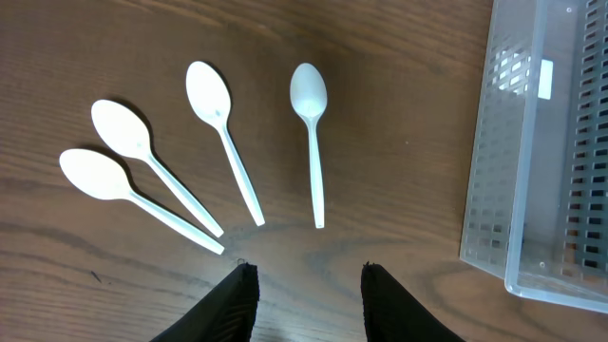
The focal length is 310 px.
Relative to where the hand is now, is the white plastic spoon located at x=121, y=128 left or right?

Easy: left.

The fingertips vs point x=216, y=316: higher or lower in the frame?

The fingertips are higher in the frame.

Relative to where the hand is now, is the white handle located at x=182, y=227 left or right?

Easy: left.

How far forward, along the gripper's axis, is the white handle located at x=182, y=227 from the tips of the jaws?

About 16.8 cm, forward only.

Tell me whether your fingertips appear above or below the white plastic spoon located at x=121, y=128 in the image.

In the image, the fingertips are below the white plastic spoon located at x=121, y=128.

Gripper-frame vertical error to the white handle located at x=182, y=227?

Go 10.5 cm down.

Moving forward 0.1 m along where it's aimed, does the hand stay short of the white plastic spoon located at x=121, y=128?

yep

